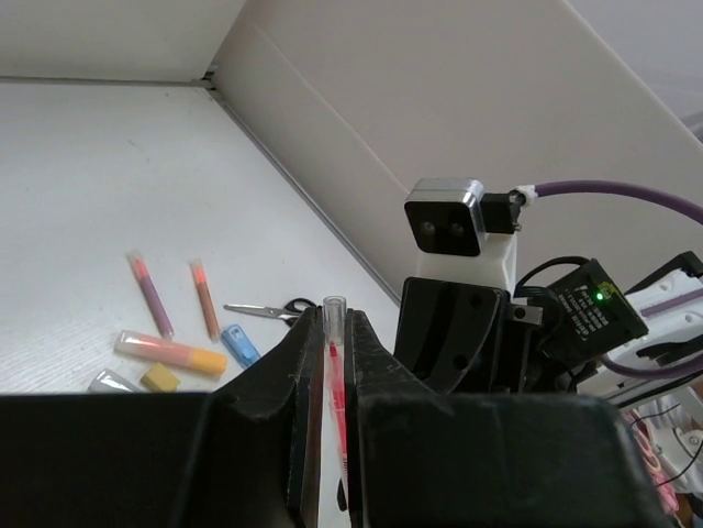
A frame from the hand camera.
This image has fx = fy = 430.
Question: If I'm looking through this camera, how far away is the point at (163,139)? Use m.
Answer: 0.680 meters

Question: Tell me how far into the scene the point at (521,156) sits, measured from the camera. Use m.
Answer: 0.737 meters

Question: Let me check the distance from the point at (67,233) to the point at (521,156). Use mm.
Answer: 680 millimeters

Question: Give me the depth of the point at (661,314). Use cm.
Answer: 40.0 centimeters

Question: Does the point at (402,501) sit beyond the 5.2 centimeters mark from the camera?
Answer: no

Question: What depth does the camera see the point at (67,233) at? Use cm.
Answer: 47.7 centimeters

